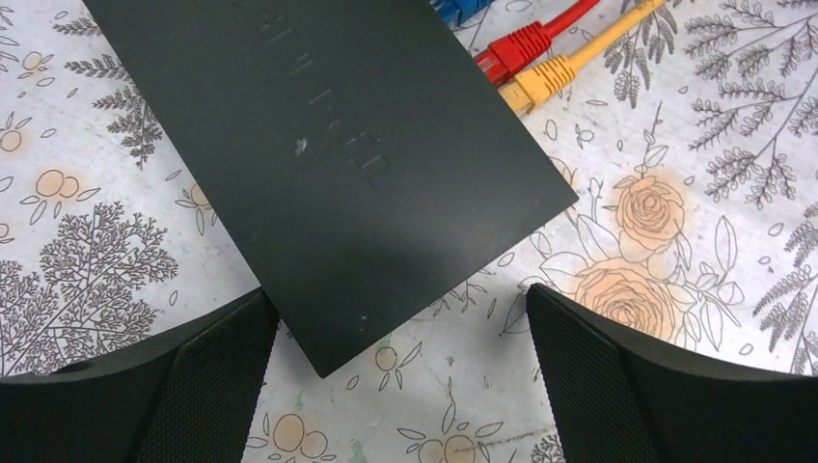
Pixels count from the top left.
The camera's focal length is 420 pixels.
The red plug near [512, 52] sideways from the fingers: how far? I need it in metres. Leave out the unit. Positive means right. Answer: 0.04
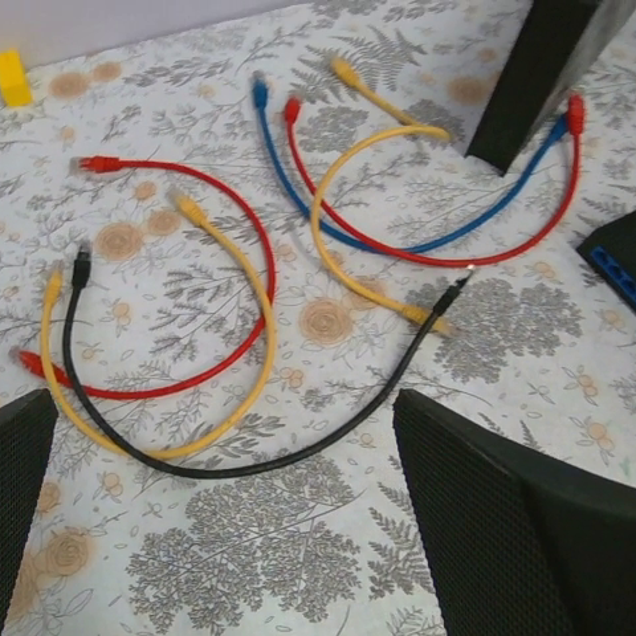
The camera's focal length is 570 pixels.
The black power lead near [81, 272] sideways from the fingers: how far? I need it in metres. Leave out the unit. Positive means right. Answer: -0.12
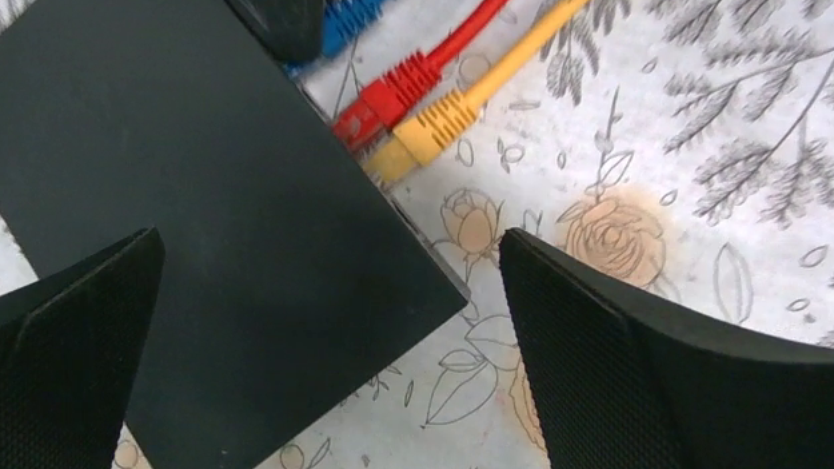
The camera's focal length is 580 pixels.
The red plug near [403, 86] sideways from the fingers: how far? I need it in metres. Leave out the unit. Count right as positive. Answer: 0.02
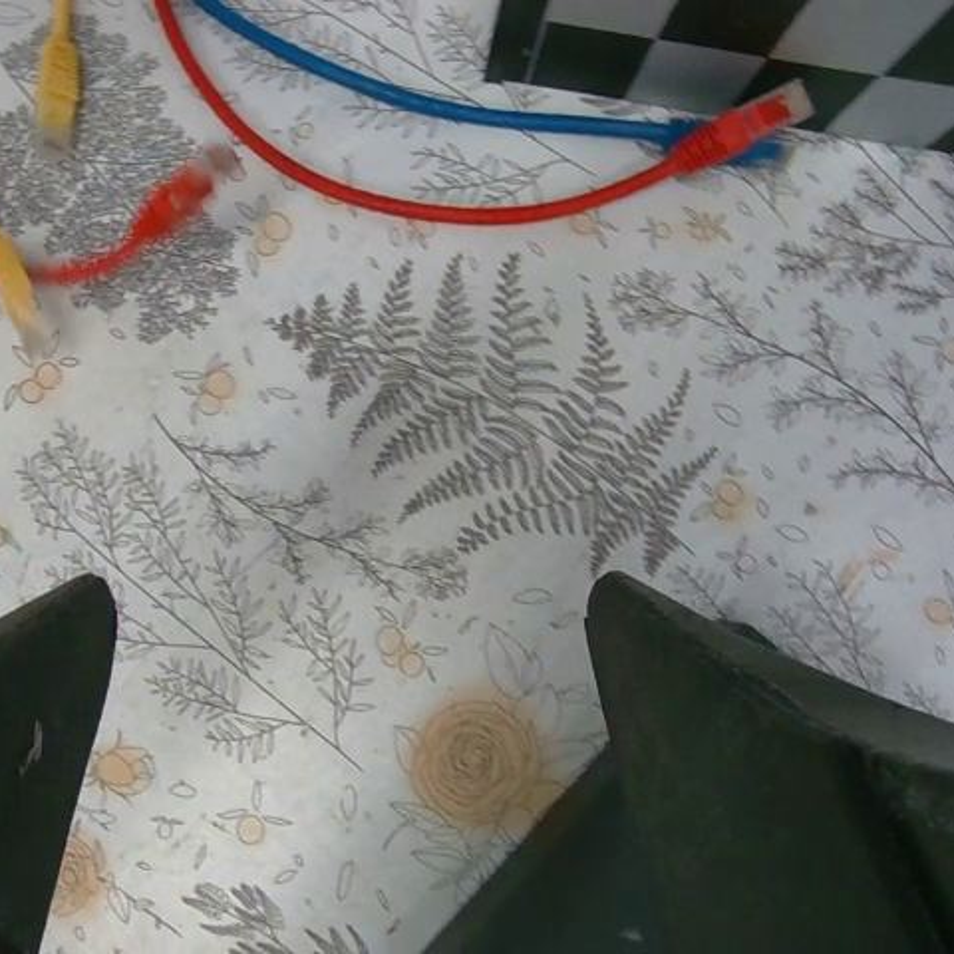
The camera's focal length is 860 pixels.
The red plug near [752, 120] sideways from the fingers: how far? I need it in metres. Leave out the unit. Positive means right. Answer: 0.13
